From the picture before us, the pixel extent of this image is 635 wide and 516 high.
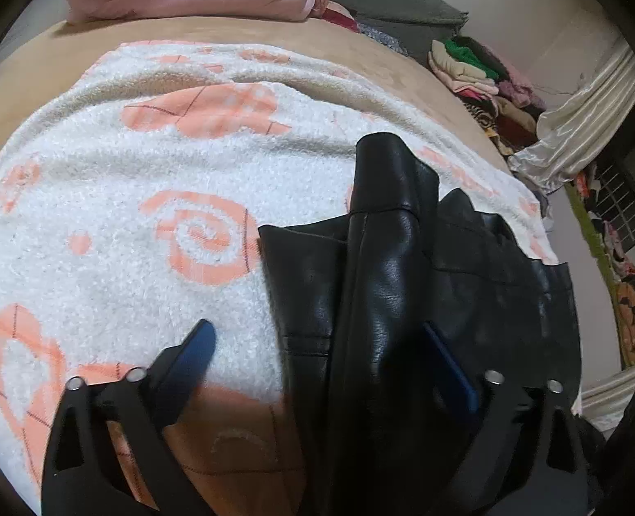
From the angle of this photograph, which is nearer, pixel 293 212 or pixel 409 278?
pixel 409 278

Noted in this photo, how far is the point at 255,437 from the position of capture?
0.303ft

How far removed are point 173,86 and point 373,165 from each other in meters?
0.20

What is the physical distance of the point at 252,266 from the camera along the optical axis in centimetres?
13.5

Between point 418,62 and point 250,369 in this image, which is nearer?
point 250,369

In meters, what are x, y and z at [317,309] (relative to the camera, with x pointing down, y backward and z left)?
(0.023, -0.109, 0.000)

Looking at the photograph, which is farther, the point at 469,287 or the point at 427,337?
the point at 469,287

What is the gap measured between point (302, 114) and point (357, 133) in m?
0.07

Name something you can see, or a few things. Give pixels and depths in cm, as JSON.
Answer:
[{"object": "blanket", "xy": [110, 248], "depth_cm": 10.1}]

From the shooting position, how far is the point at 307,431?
9.4cm

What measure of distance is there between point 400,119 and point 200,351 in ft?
1.26

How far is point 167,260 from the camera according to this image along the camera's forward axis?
0.376 feet

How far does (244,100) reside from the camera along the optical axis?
194 millimetres

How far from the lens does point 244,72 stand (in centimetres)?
20.9

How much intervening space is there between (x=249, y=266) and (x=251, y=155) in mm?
93

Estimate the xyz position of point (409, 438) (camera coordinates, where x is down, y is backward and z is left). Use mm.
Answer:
(80, -84, -41)

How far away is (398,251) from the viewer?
4.07 inches

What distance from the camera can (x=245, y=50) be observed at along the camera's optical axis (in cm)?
25.4
